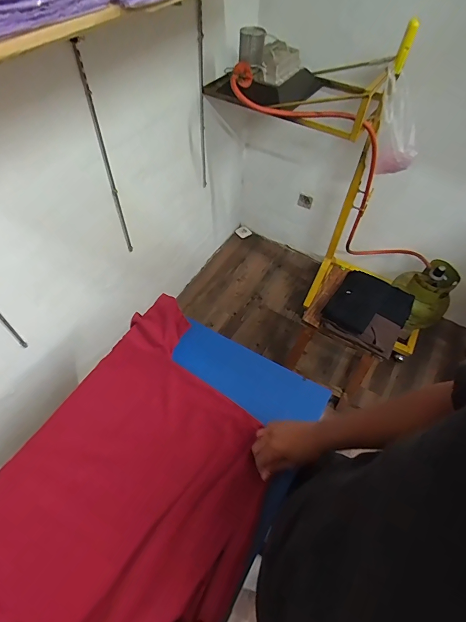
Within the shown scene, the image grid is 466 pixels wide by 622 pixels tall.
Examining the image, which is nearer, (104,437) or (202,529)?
(202,529)

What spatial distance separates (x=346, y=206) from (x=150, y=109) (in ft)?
2.828

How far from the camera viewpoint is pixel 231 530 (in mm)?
594

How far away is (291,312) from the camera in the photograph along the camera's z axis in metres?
1.934

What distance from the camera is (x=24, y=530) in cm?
61.0

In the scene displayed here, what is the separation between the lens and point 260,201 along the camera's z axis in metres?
1.986

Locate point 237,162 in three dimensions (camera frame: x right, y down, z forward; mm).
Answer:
(23, -749, 1803)

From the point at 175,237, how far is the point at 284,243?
0.808m

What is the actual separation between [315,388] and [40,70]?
97.6 centimetres

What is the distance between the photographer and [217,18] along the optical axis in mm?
1205

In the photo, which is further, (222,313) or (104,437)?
(222,313)

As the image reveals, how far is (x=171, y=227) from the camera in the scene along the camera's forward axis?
1.559 meters

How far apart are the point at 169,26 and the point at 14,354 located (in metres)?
1.116

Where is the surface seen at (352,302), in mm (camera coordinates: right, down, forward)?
(417, -28, 1246)

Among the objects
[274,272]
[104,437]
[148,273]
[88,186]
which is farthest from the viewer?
[274,272]

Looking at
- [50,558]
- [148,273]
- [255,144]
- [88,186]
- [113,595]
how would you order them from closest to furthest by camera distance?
[113,595], [50,558], [88,186], [148,273], [255,144]

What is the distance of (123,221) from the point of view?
127.4cm

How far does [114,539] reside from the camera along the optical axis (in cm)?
57.8

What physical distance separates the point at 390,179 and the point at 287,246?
872 mm

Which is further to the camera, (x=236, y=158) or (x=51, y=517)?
(x=236, y=158)

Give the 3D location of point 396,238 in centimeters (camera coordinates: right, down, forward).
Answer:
(76.1, -33.7, 165.5)

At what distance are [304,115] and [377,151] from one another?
11.91 inches

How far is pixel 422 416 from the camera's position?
0.523 meters
